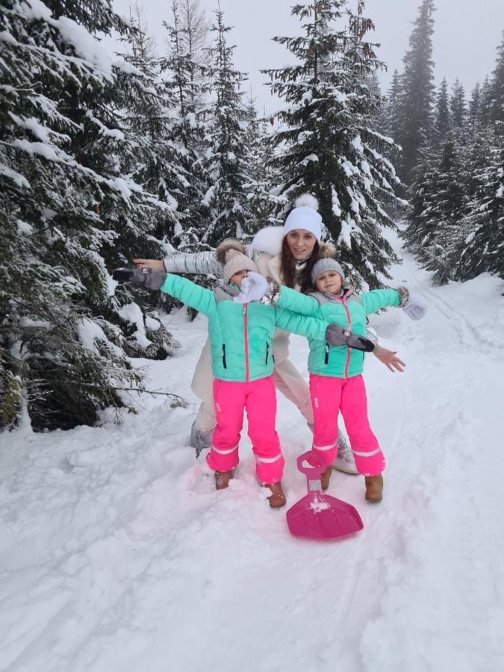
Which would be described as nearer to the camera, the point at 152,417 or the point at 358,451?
the point at 358,451

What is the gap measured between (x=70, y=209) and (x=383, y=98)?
11720mm

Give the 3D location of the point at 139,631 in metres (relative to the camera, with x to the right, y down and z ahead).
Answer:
(-0.61, 1.61, 2.01)

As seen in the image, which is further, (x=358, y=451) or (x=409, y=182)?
(x=409, y=182)

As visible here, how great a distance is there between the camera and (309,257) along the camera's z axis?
3453mm

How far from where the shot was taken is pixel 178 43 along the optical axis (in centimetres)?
1612

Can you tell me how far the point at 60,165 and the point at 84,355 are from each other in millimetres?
2038

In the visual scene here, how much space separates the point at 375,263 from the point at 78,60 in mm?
10445

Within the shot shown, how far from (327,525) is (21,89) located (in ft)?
13.2

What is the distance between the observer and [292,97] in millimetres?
10711

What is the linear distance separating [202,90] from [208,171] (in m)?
3.60

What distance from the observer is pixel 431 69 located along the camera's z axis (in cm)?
3953

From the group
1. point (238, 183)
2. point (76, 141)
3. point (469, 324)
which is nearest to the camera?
point (76, 141)

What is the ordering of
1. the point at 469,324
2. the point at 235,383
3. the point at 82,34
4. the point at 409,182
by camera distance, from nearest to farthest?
1. the point at 235,383
2. the point at 82,34
3. the point at 469,324
4. the point at 409,182

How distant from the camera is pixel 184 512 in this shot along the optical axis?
304cm

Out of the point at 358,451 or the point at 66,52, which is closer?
the point at 358,451

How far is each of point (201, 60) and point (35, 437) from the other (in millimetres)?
21506

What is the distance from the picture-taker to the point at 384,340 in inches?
382

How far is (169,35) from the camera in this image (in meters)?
15.5

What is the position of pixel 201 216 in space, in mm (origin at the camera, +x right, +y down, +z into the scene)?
(-2217, -5233, 16141)

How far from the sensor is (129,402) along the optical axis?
5.00m

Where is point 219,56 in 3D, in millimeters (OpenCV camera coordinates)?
(-1228, -10698, 14141)

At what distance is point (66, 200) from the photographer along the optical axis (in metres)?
3.92
